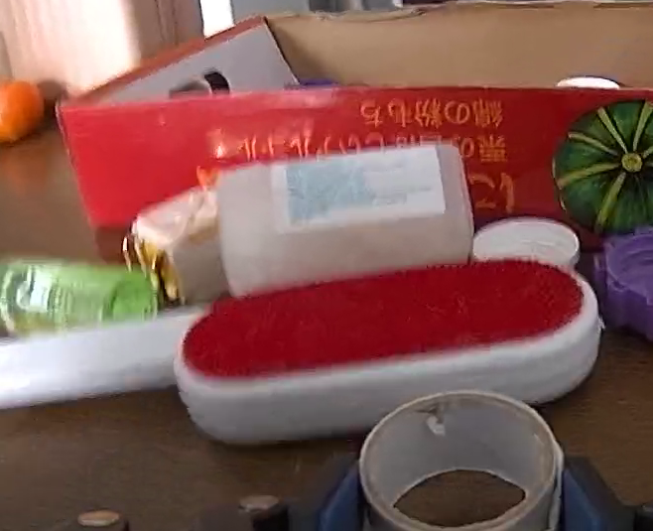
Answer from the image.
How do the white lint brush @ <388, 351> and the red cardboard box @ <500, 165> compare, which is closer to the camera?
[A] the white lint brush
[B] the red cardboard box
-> [A]
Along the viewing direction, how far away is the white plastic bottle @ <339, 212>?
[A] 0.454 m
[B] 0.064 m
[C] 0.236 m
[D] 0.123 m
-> [C]
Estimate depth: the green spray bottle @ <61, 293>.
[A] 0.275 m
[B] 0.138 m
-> [A]
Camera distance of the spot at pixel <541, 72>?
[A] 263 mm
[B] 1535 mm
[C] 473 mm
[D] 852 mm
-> [C]
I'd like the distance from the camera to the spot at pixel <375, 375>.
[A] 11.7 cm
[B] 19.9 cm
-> [B]
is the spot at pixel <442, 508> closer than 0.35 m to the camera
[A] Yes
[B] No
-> [A]
